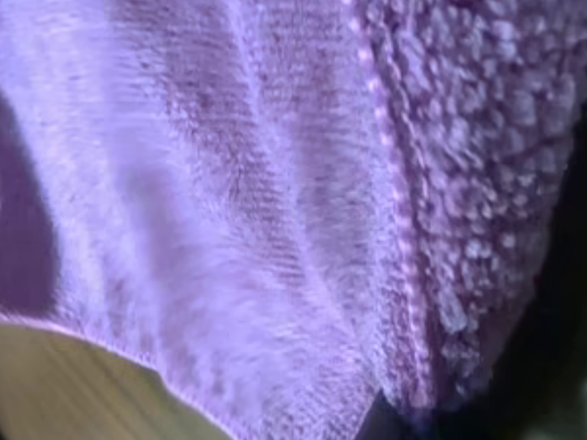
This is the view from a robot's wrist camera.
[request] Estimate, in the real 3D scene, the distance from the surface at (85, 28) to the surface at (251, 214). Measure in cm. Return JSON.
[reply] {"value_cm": 7.4}
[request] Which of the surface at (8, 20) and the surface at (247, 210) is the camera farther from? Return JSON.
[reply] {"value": "surface at (8, 20)"}
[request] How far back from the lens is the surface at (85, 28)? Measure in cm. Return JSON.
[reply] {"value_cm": 17.1}
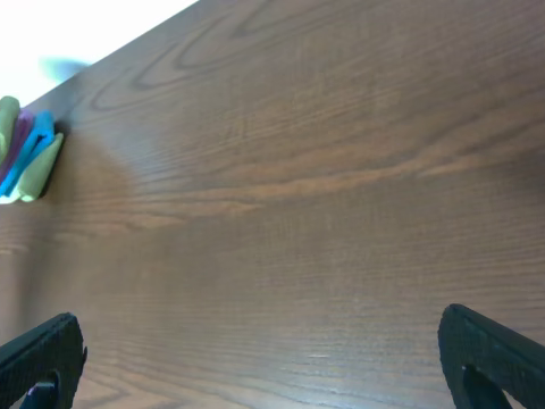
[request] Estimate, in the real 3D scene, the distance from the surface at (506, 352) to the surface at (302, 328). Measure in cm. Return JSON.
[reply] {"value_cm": 23.9}
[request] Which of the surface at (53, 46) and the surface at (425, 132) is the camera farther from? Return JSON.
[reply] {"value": "surface at (53, 46)"}
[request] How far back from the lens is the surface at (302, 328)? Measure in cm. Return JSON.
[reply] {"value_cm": 29.9}
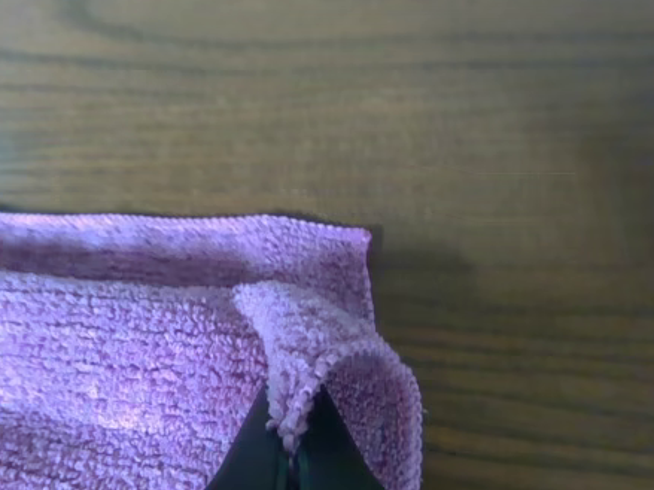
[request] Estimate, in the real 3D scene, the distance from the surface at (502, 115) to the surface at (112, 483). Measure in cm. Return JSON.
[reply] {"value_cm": 15.1}
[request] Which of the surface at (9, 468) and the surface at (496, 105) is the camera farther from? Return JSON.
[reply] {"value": "surface at (496, 105)"}
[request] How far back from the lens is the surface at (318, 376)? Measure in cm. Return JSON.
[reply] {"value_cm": 8.9}
